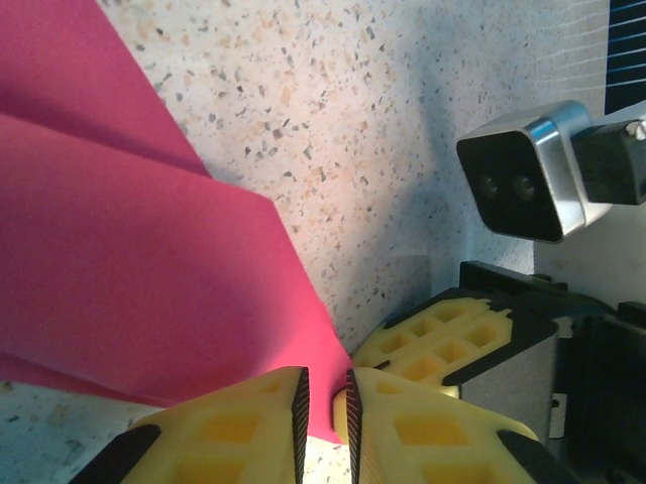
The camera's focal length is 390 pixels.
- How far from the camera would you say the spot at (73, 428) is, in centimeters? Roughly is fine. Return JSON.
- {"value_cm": 8}
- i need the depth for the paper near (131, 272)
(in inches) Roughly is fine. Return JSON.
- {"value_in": 3}
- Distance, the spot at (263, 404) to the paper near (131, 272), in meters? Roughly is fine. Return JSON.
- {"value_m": 0.04}
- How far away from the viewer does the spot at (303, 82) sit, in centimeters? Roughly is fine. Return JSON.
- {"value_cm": 12}
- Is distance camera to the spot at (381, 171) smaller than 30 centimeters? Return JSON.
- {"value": true}
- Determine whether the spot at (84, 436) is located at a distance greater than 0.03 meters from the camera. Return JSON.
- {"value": true}
